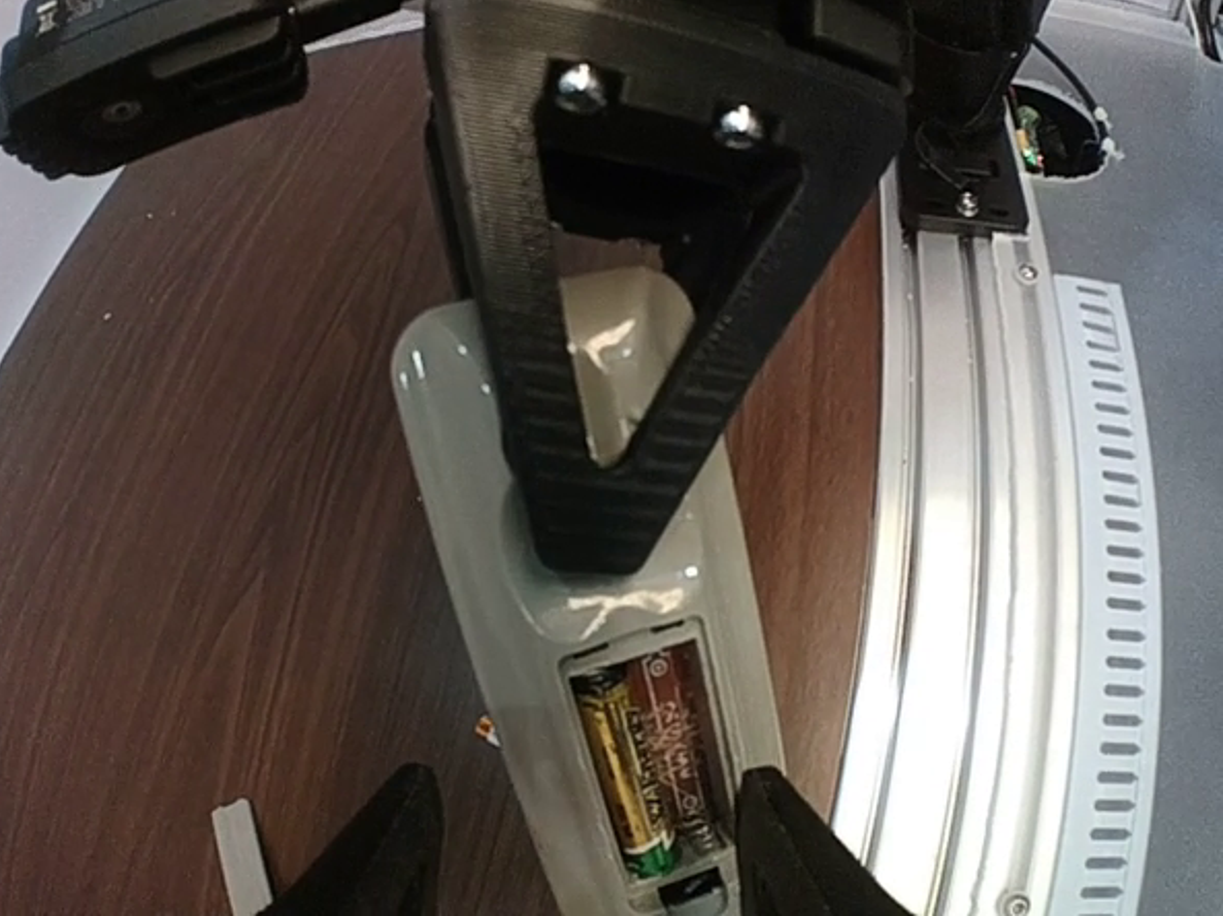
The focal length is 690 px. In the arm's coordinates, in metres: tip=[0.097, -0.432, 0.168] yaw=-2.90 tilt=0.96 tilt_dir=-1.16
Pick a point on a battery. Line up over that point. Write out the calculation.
Battery: pixel (611, 718)
Where the gripper would land: (603, 801)
Error right in the picture ≈ 0.002 m
Error up in the picture ≈ 0.014 m
Picture right, in the arm's axes = (cos(yaw), sin(yaw)) = (cos(-2.90), sin(-2.90)) = (-0.971, -0.239)
Picture up, in the arm's axes = (-sin(yaw), cos(yaw)) = (0.239, -0.971)
Move = error right * picture right + error up * picture up = 0.002 * (-0.971, -0.239) + 0.014 * (0.239, -0.971) = (0.001, -0.014) m
Target = tip + move = (0.097, -0.432) + (0.001, -0.014) = (0.098, -0.446) m
Length of the move = sqrt(0.001^2 + (-0.014)^2) = 0.014 m
Lined up before the move (within 0.02 m)? 0.014 < 0.02, so yes
